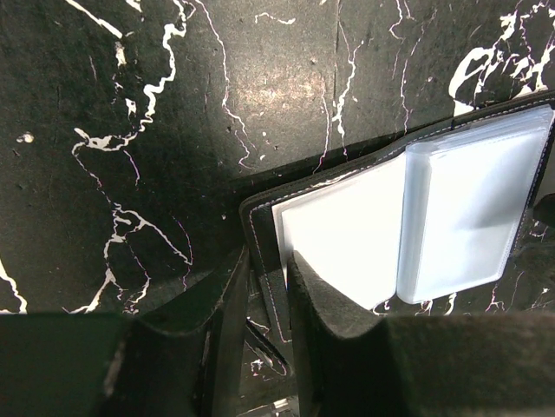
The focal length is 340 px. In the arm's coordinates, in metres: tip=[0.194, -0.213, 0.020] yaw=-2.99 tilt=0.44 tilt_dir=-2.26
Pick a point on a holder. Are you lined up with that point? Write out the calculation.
Holder: pixel (347, 234)
Spot straight below the gripper: (267, 254)
Error right in the picture: about 0.036 m
Error up in the picture: about 0.006 m
Picture right, in the arm's axes = (cos(yaw), sin(yaw)) = (cos(-2.99), sin(-2.99)) = (-0.989, -0.151)
Picture up, in the arm's axes = (-sin(yaw), cos(yaw)) = (0.151, -0.989)
Move = error right * picture right + error up * picture up = 0.036 * (-0.989, -0.151) + 0.006 * (0.151, -0.989) = (-0.035, -0.011) m
New position = tip + move = (0.194, -0.213) + (-0.035, -0.011) = (0.159, -0.224) m
Length of the move = sqrt((-0.035)^2 + (-0.011)^2) = 0.037 m
Lined up (within 0.02 m)? 0.037 >= 0.02, so no
